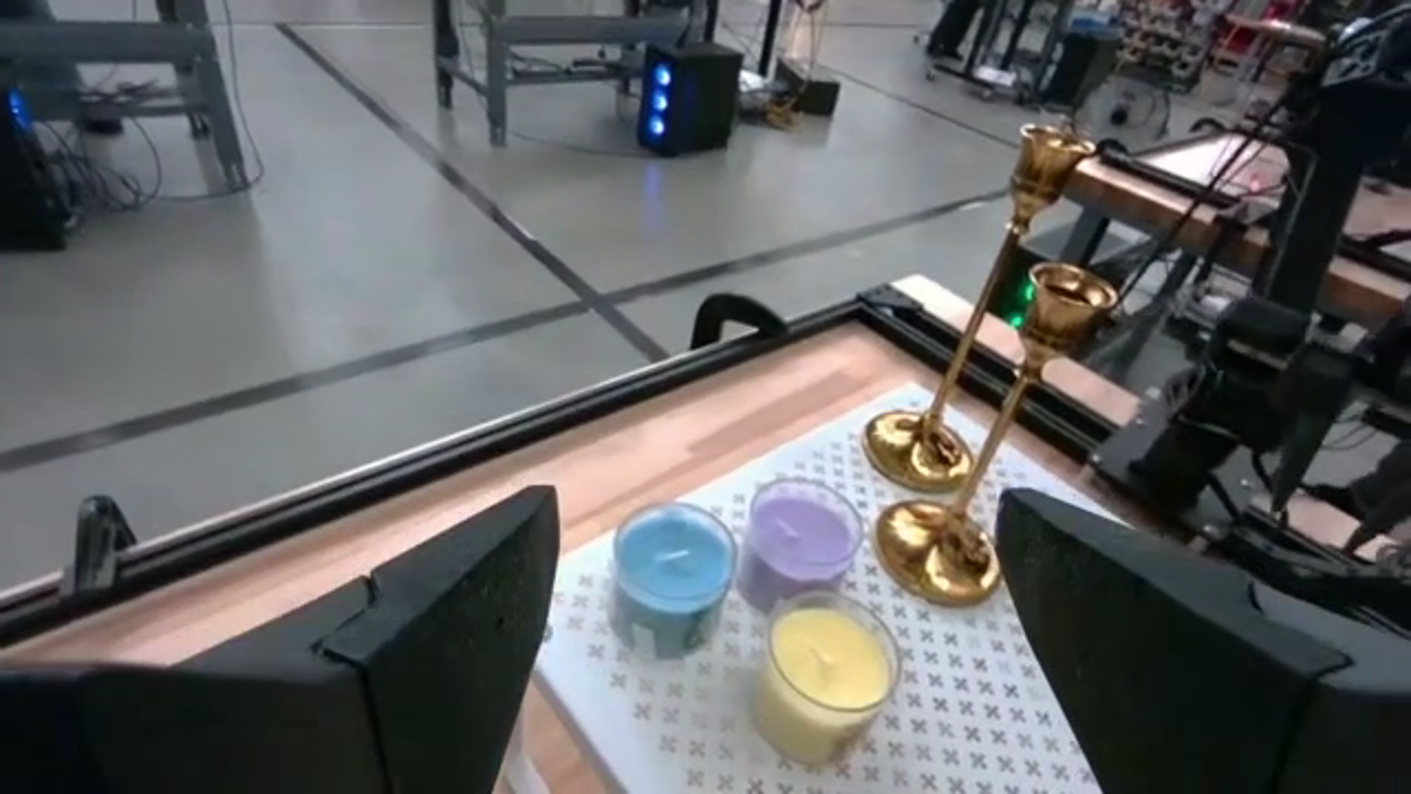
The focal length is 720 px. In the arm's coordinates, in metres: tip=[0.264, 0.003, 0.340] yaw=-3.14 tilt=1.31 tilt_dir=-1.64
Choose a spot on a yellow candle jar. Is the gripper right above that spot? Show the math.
Yellow candle jar: pixel (830, 671)
Spot straight below the gripper: below the image
Offset right in the image ≈ 0.070 m
Offset up in the image ≈ 0.079 m
Image right, in the arm's axes = (cos(yaw), sin(yaw)) = (cos(-3.14), sin(-3.14)) = (-1.000, -0.002)
Image up, in the arm's axes = (-sin(yaw), cos(yaw)) = (0.002, -1.000)
Move = offset right × image right + offset up × image up = 0.070 × (-1.000, -0.002) + 0.079 × (0.002, -1.000) = (-0.070, -0.079) m
Goal = tip + move = (0.264, 0.003) + (-0.070, -0.079) = (0.194, -0.076) m
Distance to move = √((-0.070)² + (-0.079)²) = 0.106 m
Lined up (within 0.02 m)? 0.106 ≥ 0.02, so no
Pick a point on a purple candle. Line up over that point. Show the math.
Purple candle: pixel (805, 521)
Spot straight below the gripper: below the image
Offset right in the image ≈ 0.067 m
Offset up in the image ≈ 0.152 m
Image right, in the arm's axes = (cos(yaw), sin(yaw)) = (cos(-3.14), sin(-3.14)) = (-1.000, -0.002)
Image up, in the arm's axes = (-sin(yaw), cos(yaw)) = (0.002, -1.000)
Move = offset right × image right + offset up × image up = 0.067 × (-1.000, -0.002) + 0.152 × (0.002, -1.000) = (-0.067, -0.152) m
Goal = tip + move = (0.264, 0.003) + (-0.067, -0.152) = (0.197, -0.149) m
Distance to move = √((-0.067)² + (-0.152)²) = 0.166 m
Already lined up (within 0.02 m)? 0.166 ≥ 0.02, so no
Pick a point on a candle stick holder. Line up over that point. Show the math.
Candle stick holder: pixel (918, 453)
Spot straight below the gripper: below the image
Offset right in the image ≈ 0.152 m
Offset up in the image ≈ 0.246 m
Image right, in the arm's axes = (cos(yaw), sin(yaw)) = (cos(-3.14), sin(-3.14)) = (-1.000, -0.002)
Image up, in the arm's axes = (-sin(yaw), cos(yaw)) = (0.002, -1.000)
Move = offset right × image right + offset up × image up = 0.152 × (-1.000, -0.002) + 0.246 × (0.002, -1.000) = (-0.152, -0.246) m
Goal = tip + move = (0.264, 0.003) + (-0.152, -0.246) = (0.112, -0.243) m
Distance to move = √((-0.152)² + (-0.246)²) = 0.289 m
Already lined up (within 0.02 m)? 0.289 ≥ 0.02, so no
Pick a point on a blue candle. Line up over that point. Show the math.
Blue candle: pixel (673, 548)
Spot straight below the gripper: below the image
Offset right in the image ≈ 0.009 m
Offset up in the image ≈ 0.131 m
Image right, in the arm's axes = (cos(yaw), sin(yaw)) = (cos(-3.14), sin(-3.14)) = (-1.000, -0.002)
Image up, in the arm's axes = (-sin(yaw), cos(yaw)) = (0.002, -1.000)
Move = offset right × image right + offset up × image up = 0.009 × (-1.000, -0.002) + 0.131 × (0.002, -1.000) = (-0.009, -0.131) m
Goal = tip + move = (0.264, 0.003) + (-0.009, -0.131) = (0.255, -0.128) m
Distance to move = √((-0.009)² + (-0.131)²) = 0.131 m
Already lined up (within 0.02 m)? 0.131 ≥ 0.02, so no
